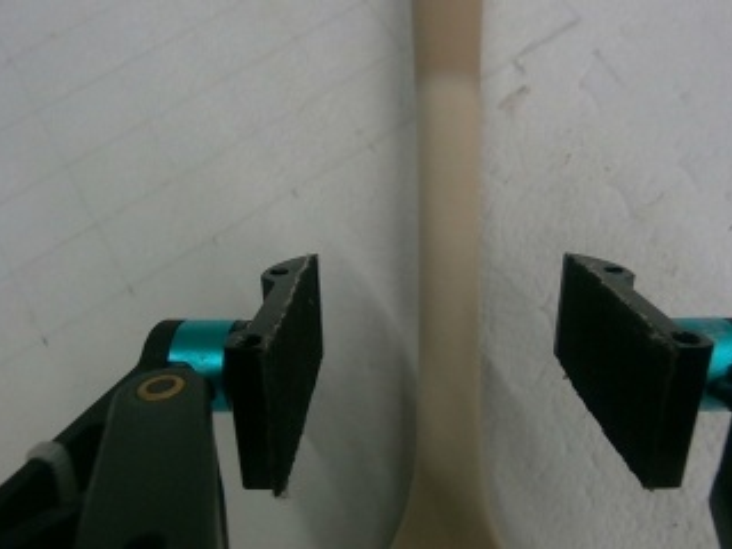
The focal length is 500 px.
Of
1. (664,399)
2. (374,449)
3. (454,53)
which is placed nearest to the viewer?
(664,399)

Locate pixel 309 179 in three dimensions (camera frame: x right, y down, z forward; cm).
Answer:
(-1.5, -2.5, 13.2)

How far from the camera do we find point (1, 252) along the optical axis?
132mm

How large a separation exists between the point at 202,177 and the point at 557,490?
11.8cm

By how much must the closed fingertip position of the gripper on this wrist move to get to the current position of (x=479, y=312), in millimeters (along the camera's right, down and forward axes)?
(14, 3, 9)

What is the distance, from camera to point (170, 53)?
14.3 cm

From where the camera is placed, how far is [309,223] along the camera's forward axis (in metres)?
0.129

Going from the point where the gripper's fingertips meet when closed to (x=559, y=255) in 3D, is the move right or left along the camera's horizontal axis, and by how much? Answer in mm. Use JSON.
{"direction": "right", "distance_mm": 35}

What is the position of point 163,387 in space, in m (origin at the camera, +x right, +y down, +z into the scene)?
(-0.026, 0.015, 0.066)

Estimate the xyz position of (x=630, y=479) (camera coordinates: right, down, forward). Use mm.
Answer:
(61, 48, 112)

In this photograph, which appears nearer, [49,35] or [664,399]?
[664,399]

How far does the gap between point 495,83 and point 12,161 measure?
0.436ft

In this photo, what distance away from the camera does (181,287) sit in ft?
0.418

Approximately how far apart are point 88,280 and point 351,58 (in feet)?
0.300

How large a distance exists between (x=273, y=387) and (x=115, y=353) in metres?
0.073

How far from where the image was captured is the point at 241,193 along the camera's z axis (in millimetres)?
132

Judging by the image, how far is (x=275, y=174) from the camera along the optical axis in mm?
133

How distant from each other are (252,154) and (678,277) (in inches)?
4.51

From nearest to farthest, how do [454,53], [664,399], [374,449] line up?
[664,399]
[374,449]
[454,53]

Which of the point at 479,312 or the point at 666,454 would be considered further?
the point at 479,312

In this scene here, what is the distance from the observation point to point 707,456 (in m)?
0.110

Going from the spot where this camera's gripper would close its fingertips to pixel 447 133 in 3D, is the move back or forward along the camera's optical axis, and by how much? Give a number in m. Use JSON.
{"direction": "forward", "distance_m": 0.020}

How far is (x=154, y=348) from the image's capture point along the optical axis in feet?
0.252

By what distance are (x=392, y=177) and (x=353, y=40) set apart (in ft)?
0.142

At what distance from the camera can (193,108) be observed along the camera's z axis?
13.9cm

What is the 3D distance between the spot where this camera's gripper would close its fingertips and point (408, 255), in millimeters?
19

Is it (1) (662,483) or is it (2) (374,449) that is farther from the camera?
(2) (374,449)
